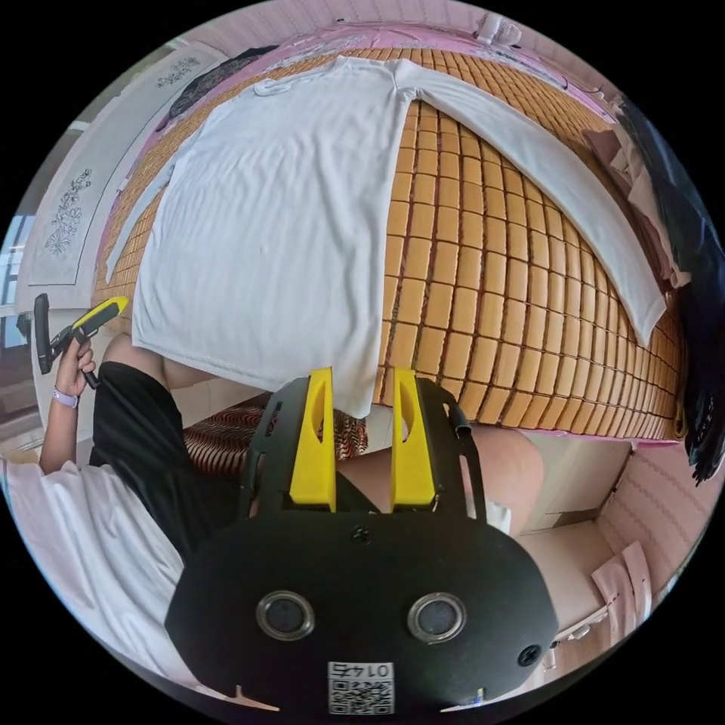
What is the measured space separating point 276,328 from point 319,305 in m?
0.049

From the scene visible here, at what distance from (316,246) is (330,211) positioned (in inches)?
1.52

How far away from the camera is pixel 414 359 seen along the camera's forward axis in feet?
0.594

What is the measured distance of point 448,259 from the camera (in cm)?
16.2

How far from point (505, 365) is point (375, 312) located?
124 millimetres

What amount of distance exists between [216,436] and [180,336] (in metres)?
0.195

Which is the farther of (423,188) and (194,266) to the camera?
(194,266)

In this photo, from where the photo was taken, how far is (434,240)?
0.161 metres

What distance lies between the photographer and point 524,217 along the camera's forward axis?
5.43 inches

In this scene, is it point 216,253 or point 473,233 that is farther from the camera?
point 216,253

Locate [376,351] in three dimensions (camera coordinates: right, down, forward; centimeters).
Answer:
(1.0, -1.7, 17.8)

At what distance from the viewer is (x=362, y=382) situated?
0.184m

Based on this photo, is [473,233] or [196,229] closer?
[473,233]

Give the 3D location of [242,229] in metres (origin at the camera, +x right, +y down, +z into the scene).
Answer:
(-0.136, -0.159, 0.184)

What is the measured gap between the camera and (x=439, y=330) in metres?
0.172

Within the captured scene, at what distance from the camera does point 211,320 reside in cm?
20.8

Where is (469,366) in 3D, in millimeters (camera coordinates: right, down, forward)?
(92, -4, 173)

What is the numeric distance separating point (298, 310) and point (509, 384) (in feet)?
0.670

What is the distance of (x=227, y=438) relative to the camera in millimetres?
320

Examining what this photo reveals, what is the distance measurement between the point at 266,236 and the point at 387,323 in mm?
155

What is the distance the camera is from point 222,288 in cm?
20.0
